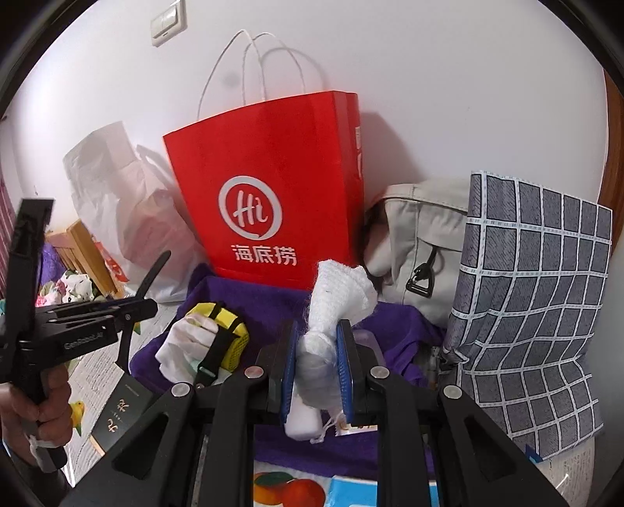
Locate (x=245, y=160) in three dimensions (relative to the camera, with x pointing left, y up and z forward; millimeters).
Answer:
(77, 112, 231)

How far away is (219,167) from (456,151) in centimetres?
31.2

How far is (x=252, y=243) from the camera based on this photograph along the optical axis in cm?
30.2

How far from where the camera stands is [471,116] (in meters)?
0.230

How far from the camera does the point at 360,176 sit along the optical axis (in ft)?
0.971

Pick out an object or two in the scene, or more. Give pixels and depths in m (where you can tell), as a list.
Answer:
- beige backpack (421, 242): 0.251 m
- checked bag (534, 281)
- white cloth (332, 312): 0.119 m
- green booklet (117, 417)
- yellow pouch (228, 321): 0.304 m

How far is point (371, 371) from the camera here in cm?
7.6

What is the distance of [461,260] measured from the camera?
191 millimetres

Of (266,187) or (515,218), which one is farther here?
(266,187)

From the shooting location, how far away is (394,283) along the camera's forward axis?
295 mm

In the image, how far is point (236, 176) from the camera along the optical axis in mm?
245

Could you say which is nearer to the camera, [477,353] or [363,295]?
[363,295]

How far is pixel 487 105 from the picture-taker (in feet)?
0.690

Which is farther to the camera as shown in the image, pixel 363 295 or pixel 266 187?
pixel 266 187

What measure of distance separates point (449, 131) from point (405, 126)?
0.063m

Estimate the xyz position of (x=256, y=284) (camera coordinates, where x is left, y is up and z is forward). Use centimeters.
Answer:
(8.9, -2.9, 34.5)

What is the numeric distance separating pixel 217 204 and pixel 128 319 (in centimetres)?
17.7

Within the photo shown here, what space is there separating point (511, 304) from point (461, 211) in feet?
0.349
